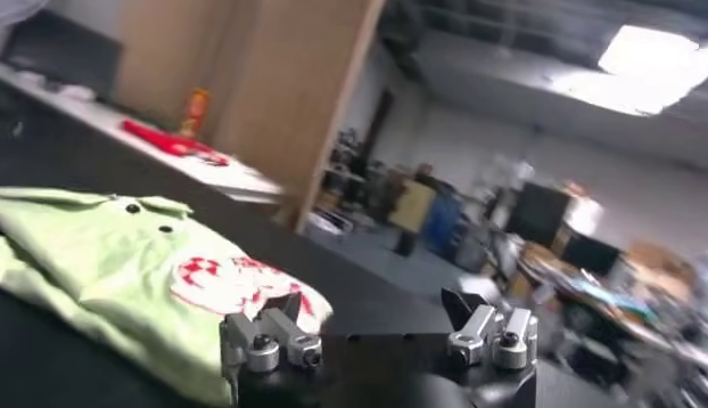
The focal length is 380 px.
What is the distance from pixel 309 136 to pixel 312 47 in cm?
37.2

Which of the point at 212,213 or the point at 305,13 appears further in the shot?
the point at 305,13

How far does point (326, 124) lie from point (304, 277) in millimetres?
1241

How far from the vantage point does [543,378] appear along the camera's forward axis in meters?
0.463

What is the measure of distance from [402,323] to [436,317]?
92mm

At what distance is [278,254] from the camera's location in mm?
474

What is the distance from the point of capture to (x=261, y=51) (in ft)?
5.483

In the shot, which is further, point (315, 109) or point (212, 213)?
point (315, 109)

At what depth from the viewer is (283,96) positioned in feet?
5.391

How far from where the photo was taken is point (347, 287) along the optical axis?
47.0 cm

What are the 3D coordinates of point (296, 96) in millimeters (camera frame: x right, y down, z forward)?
(-248, -464, 1628)

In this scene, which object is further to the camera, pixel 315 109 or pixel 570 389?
pixel 315 109

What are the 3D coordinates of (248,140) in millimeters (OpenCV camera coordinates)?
(-474, -284, 1694)

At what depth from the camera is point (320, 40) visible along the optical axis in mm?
1583

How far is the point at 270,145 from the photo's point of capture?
1.675 meters

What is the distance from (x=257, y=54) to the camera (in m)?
1.677

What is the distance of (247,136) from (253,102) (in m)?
0.154

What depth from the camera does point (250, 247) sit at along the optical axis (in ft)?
1.497

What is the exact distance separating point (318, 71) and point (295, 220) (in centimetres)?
67.4

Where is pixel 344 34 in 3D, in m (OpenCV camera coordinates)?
(-0.040, -0.697, 1.555)

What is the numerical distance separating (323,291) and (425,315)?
151mm
